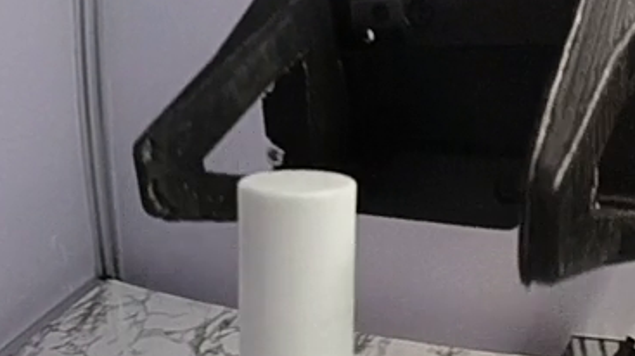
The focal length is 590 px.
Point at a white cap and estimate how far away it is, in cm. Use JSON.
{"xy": [295, 211], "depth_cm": 6.9}
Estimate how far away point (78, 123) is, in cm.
84.3
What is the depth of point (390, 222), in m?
0.768
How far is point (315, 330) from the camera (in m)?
0.071
